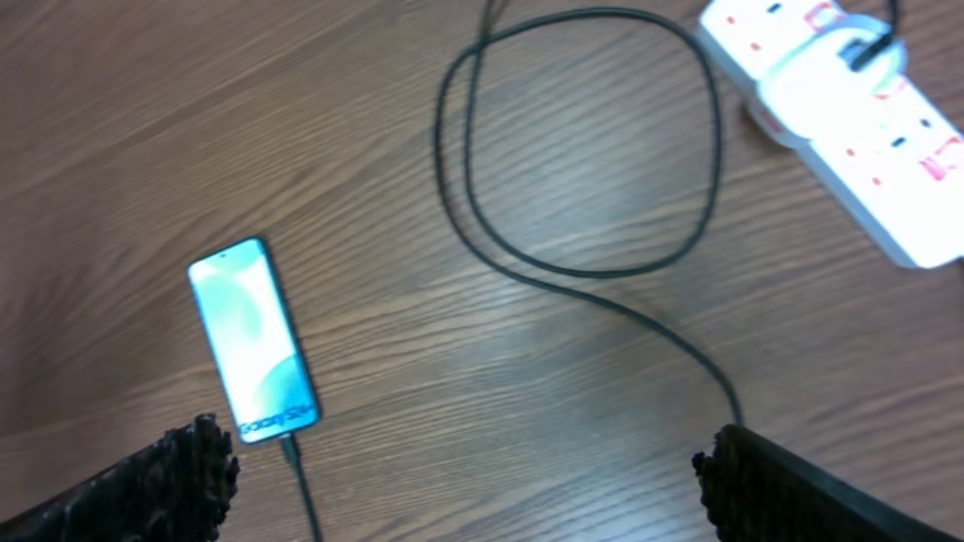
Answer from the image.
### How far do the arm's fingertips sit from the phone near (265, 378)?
34.3 centimetres

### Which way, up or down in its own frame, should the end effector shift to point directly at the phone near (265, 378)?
down

